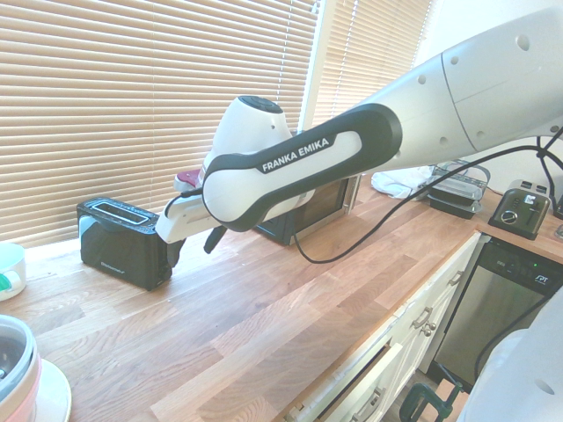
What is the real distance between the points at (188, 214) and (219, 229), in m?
0.145
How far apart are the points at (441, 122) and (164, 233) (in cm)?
42.0
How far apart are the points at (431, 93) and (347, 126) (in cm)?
8.2
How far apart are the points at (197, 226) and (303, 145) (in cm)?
29.2
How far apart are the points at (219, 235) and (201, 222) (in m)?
0.104
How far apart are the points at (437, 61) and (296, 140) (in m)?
0.156
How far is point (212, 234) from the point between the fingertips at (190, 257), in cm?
6.2
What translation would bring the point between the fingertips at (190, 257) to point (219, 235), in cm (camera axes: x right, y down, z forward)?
5.8, -4.4, -0.3
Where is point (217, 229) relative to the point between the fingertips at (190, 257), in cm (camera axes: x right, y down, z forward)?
5.5, -5.6, -0.6
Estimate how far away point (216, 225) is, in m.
0.638
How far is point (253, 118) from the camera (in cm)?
48.3
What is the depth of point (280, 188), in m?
0.391
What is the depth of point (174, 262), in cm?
64.2
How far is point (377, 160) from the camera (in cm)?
34.4
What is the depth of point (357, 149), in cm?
34.7
